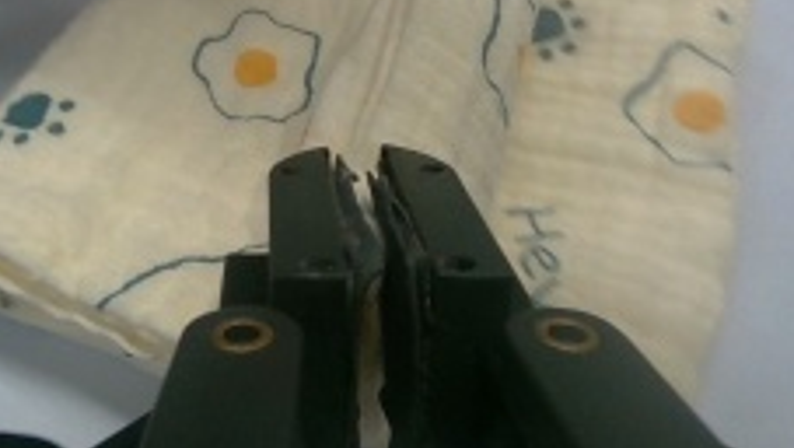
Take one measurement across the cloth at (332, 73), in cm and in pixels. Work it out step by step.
Real size ≈ 15.6 cm
Edge pixels: (25, 75), (724, 71)
Apparent size = √((724 − 25)² + (75 − 71)²) = 699 px
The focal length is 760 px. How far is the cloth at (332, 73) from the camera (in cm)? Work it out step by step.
Depth = focal length × real size / apparent size = 760 × 15.6 / 699 = 17.0 cm
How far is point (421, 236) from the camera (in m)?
0.083
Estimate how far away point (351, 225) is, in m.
0.093
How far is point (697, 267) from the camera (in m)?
0.143
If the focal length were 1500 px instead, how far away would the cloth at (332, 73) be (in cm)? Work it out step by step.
Depth = focal length × real size / apparent size = 1500 × 15.6 / 699 = 33.5 cm
